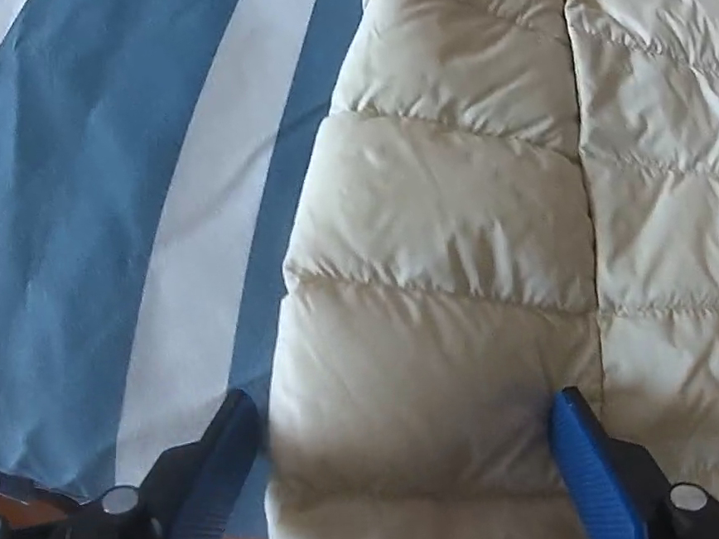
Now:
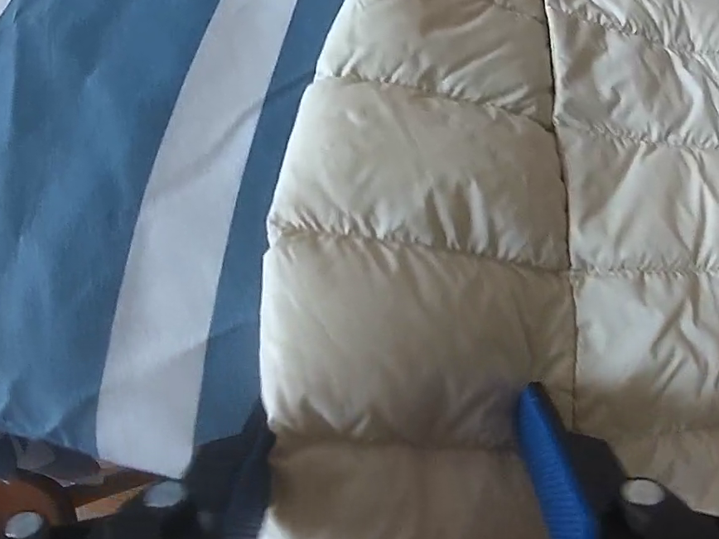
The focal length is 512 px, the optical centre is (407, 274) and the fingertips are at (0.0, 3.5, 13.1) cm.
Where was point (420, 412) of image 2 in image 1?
[442, 465]
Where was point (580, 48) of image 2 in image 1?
[605, 72]
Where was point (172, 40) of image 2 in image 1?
[179, 70]
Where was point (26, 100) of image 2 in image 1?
[30, 136]
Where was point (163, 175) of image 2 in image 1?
[174, 217]
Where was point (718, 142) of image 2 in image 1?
out of view
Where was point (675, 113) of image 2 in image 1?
[703, 139]
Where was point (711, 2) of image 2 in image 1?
out of view
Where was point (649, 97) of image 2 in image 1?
[677, 122]
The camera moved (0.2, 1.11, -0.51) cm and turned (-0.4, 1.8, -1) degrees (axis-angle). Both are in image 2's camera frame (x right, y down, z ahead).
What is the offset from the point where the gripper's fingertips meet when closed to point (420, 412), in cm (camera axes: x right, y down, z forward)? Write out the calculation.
Same point in image 1: (442, 465)
Lens distortion: too large to triangulate
Depth: about 10.3 cm
Right of the camera = (x - centre x) * depth / focal length = (420 - 407) * 10.3 / 512 = 0.3 cm
Down from the camera = (y - centre y) * depth / focal length = (412 - 274) * 10.3 / 512 = 2.8 cm
Offset = (right, down, depth) - fingertips = (0.3, 2.8, 10.3) - (0.0, 3.5, 13.1) = (0.3, -0.7, -2.8) cm
Between the fingers? maybe
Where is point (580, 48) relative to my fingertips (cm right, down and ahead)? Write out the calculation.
Same point in image 1: (605, 72)
Lens distortion: too large to triangulate
Depth: about 13.8 cm
Right of the camera: about 5.2 cm
Down from the camera: about -6.9 cm
Offset = (right, down, depth) - fingertips = (5.2, -6.9, 13.8) - (0.0, 3.5, 13.1) = (5.2, -10.4, 0.7) cm
Between the fingers? no
